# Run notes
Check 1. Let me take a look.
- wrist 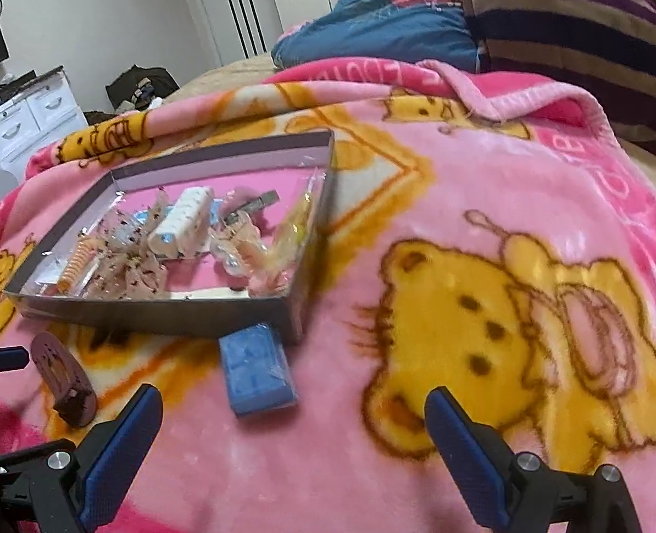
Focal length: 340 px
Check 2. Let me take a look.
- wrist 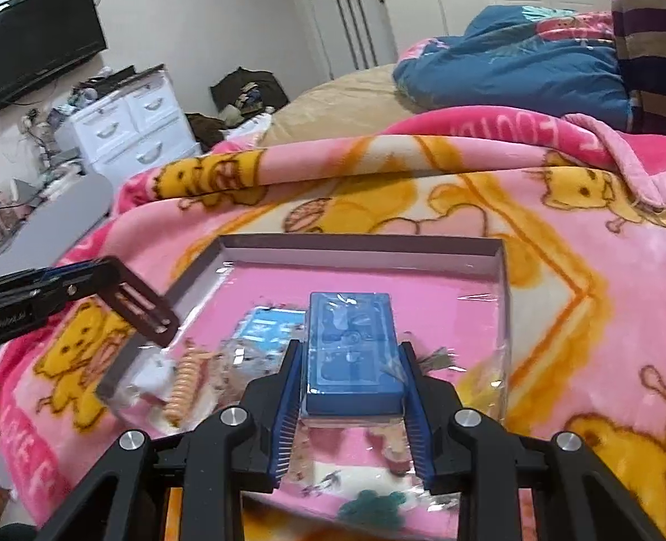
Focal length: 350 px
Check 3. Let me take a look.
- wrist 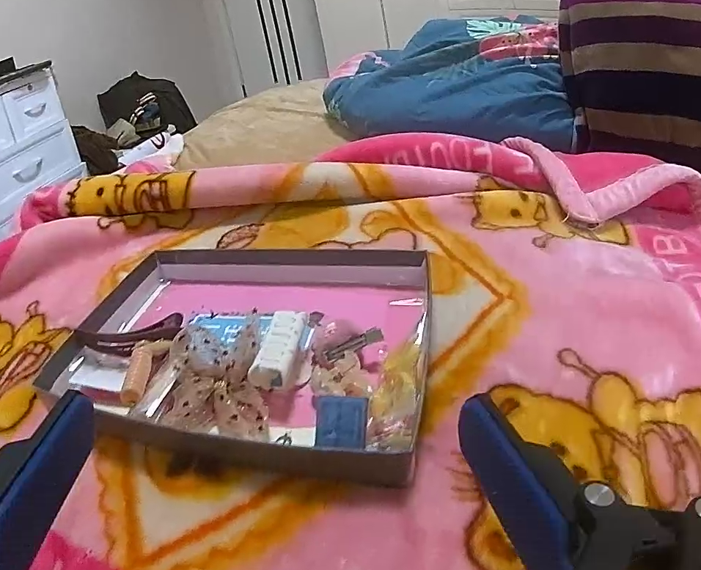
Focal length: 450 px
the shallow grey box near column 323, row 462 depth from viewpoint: 10.0 inches
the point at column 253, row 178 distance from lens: 22.8 inches
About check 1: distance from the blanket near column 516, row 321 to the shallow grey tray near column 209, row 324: 7.1 inches
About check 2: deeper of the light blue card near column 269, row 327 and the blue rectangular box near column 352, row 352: the light blue card
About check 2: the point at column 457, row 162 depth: 15.6 inches
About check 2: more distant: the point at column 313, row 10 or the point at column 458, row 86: the point at column 313, row 10
